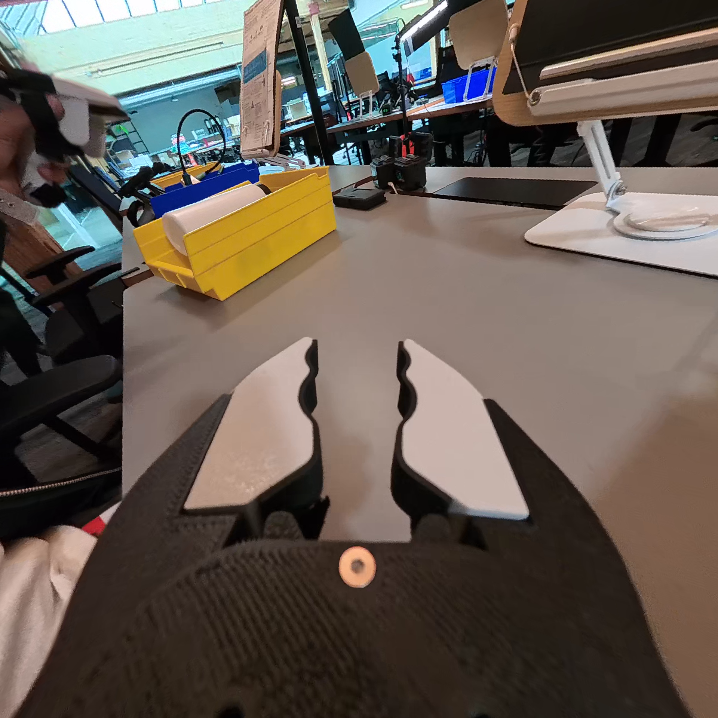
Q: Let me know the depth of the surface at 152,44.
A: Approximately 179.1 in.
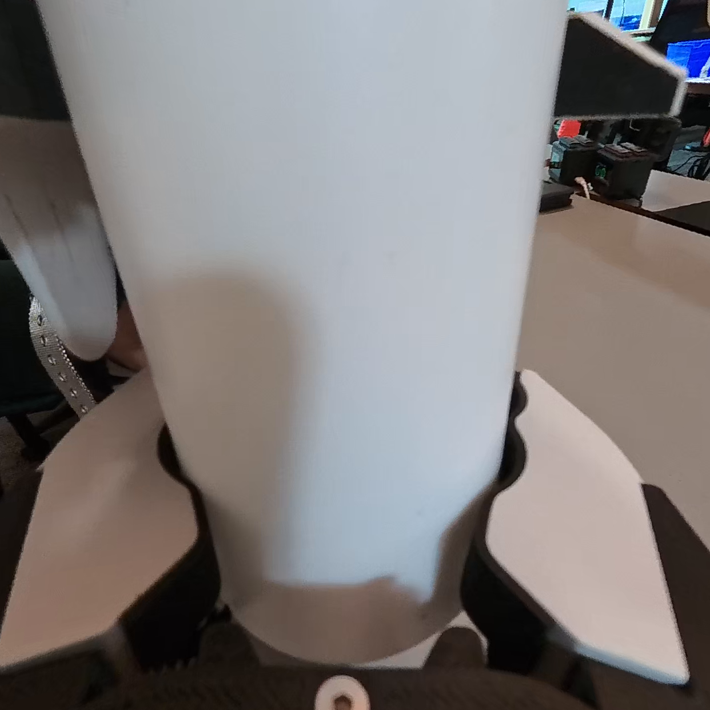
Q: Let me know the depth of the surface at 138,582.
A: Approximately 2.5 in.
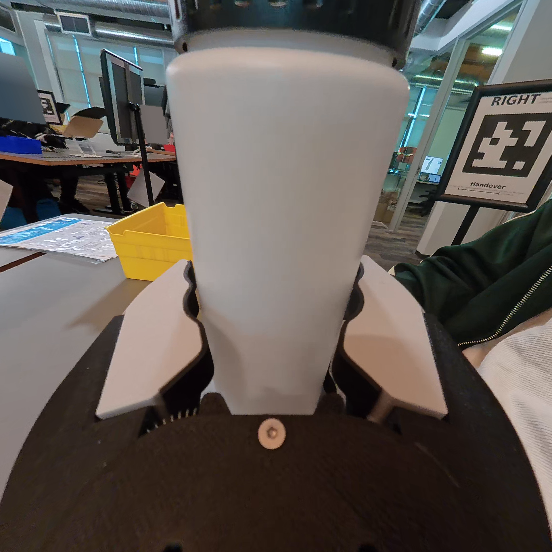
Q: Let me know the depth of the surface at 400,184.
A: Approximately 170.1 in.
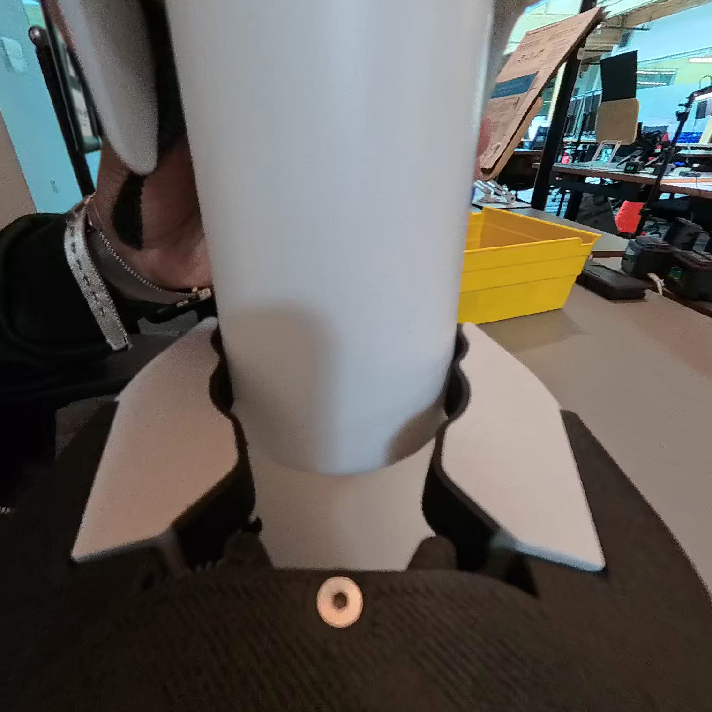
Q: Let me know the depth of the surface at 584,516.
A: Approximately 2.7 in.
